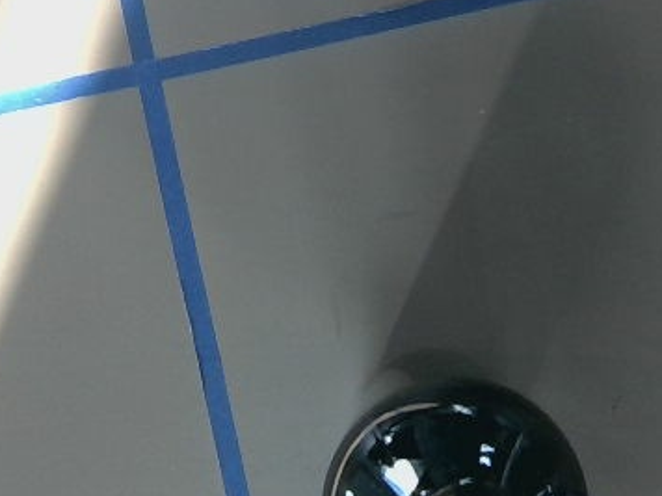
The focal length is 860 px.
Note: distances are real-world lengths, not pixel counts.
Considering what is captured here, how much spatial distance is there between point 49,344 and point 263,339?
94 millimetres

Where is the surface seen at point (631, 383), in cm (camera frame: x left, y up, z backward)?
(-13.2, -6.0, -36.7)

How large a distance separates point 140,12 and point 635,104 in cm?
22.4

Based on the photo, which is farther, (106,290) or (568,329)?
(106,290)

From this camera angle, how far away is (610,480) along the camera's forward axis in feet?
1.202

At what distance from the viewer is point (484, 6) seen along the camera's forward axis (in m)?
0.379

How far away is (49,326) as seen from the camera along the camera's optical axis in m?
0.398

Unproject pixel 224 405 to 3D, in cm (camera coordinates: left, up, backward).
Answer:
(4.7, -7.0, -38.8)

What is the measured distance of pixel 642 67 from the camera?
0.370m

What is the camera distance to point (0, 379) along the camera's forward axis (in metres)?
0.400

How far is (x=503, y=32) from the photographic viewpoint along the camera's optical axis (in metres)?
0.378

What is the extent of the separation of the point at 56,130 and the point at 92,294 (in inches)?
2.92

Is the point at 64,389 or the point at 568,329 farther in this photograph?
the point at 64,389

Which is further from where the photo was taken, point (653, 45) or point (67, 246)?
point (67, 246)

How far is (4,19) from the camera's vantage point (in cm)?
40.4

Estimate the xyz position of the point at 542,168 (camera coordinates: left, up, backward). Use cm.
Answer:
(-9.3, 3.6, -37.4)

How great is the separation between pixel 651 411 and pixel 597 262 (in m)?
0.070

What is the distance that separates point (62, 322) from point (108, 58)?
0.119 metres

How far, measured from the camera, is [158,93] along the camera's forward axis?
1.298ft

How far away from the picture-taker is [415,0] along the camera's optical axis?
383mm

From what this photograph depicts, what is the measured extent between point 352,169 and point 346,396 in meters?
0.101
